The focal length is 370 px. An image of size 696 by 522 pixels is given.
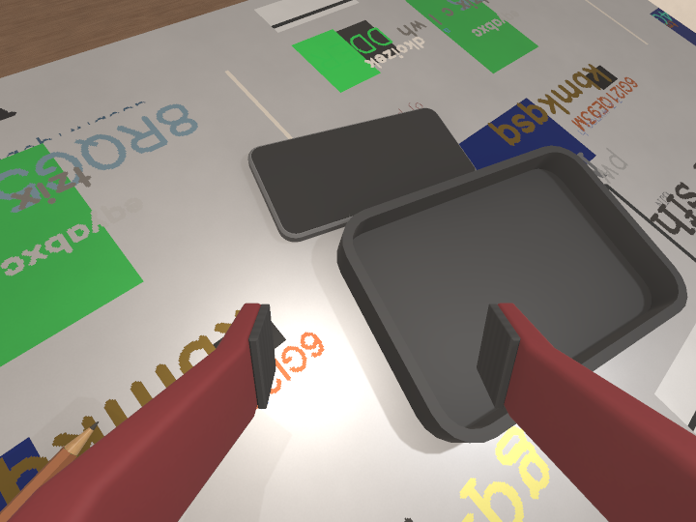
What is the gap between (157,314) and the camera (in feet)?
0.61

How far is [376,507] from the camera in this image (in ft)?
0.55

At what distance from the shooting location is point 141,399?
0.17m

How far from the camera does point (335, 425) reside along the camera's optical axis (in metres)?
0.18

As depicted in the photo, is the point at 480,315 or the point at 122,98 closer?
the point at 480,315

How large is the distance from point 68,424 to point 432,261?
19.6 cm

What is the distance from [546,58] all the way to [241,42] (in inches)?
10.64

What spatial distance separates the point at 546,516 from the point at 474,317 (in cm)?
9.9

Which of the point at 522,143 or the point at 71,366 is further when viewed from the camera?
the point at 522,143

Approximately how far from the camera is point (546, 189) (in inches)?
10.46

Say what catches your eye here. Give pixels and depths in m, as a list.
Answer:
- phone (353, 169): 0.237 m
- tray (498, 253): 0.235 m

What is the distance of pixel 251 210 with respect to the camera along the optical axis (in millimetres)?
221

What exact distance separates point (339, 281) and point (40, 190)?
171 millimetres

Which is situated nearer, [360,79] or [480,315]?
[480,315]

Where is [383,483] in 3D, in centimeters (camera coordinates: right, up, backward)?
(1.6, -10.3, -17.2)

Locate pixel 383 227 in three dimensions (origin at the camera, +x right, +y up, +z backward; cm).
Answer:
(2.2, 2.0, -22.8)

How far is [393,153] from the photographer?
24.9 centimetres

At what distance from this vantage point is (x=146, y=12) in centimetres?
121.1
